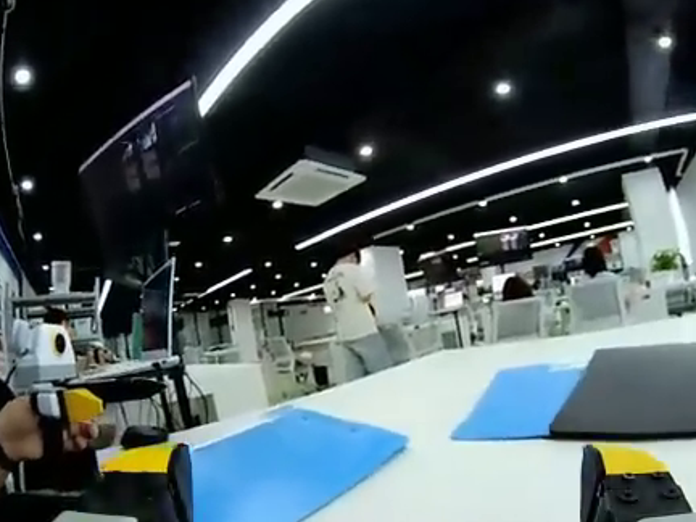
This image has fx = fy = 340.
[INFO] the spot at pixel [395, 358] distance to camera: 2.87 m.
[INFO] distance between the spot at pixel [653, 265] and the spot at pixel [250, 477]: 4.06 m.
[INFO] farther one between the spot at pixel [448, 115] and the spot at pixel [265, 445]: The spot at pixel [448, 115].
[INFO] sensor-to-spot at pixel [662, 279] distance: 2.34 m.
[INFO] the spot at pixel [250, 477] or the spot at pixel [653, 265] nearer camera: The spot at pixel [250, 477].
